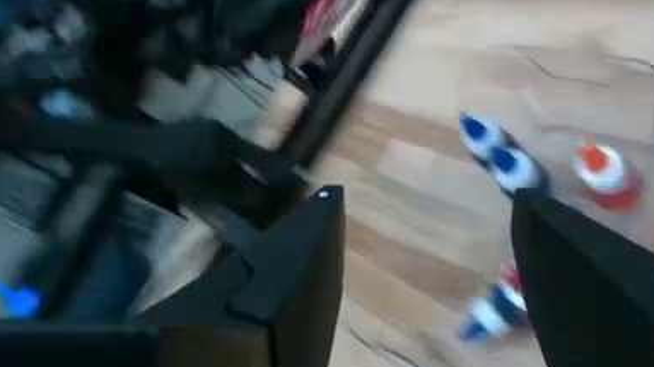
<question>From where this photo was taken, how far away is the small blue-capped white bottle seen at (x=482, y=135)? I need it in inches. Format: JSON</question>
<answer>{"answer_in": 16.9}</answer>
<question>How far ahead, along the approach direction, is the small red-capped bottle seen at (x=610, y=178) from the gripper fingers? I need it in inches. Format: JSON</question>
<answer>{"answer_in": 8.6}</answer>
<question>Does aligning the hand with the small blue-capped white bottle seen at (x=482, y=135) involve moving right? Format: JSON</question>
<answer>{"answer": true}</answer>
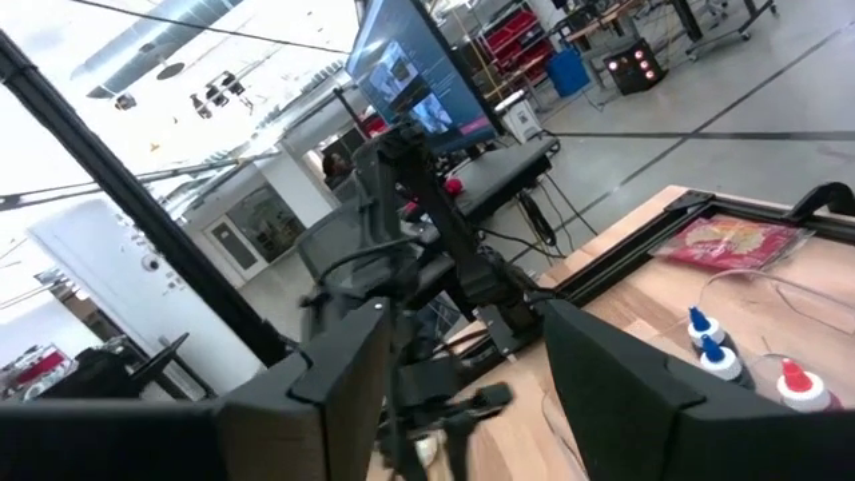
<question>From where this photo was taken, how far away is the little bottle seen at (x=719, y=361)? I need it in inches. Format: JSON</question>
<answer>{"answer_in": 14.7}</answer>
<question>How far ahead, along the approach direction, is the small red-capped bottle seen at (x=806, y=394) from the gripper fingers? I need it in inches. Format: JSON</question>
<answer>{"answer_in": 6.2}</answer>
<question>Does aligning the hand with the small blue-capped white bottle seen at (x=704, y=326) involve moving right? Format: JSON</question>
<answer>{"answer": true}</answer>
